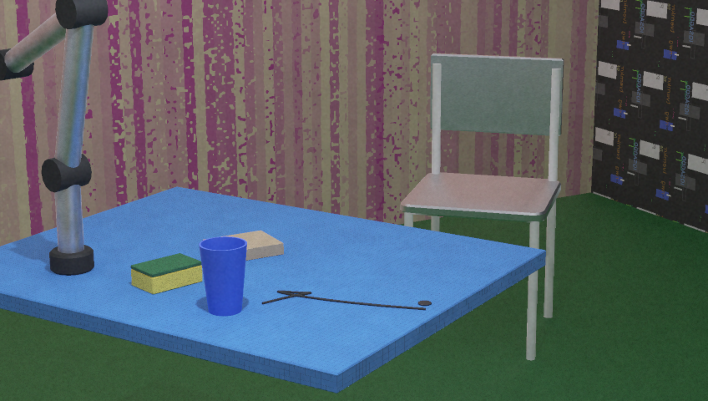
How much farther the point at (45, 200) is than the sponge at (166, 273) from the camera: 2.60 m.
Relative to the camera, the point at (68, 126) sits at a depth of 2.26 m.
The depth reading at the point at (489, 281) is 2.29 m.
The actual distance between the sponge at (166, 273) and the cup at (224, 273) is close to 0.17 m.
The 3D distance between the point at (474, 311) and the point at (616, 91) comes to 1.62 m.
